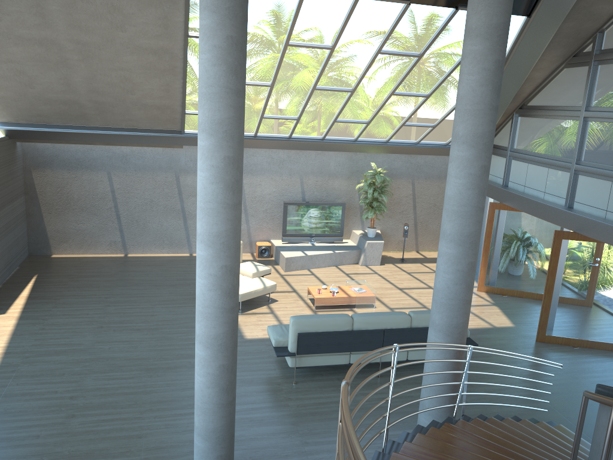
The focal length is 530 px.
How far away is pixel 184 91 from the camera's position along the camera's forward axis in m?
9.48

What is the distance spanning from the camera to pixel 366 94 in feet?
33.0

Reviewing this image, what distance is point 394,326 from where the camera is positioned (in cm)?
751

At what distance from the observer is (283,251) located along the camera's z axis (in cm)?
1249

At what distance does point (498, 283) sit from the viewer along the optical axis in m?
11.4

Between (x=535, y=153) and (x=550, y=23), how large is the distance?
2896mm

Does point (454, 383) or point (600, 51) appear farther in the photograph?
point (600, 51)

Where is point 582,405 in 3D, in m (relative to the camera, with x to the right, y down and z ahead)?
(1.85, 1.18, 3.57)

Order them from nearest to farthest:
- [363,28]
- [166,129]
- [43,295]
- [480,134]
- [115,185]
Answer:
[480,134] < [363,28] < [43,295] < [166,129] < [115,185]

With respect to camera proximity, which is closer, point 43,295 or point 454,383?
point 454,383

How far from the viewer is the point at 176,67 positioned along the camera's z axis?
349 inches

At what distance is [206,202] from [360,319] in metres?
3.70

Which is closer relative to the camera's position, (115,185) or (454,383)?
(454,383)

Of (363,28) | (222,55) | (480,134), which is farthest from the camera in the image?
(363,28)

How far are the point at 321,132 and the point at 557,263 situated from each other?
5449 millimetres

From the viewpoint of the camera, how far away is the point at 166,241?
12856 millimetres

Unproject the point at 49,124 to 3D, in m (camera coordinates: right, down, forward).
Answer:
(-5.10, -2.10, 10.55)

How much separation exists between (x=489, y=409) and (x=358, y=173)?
772 centimetres

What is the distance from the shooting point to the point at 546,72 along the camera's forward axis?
972cm

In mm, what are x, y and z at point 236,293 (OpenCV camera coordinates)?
(-617, 554, 4654)

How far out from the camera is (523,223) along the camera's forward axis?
11042 mm

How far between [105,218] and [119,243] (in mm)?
669

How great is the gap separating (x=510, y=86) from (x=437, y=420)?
6895 millimetres
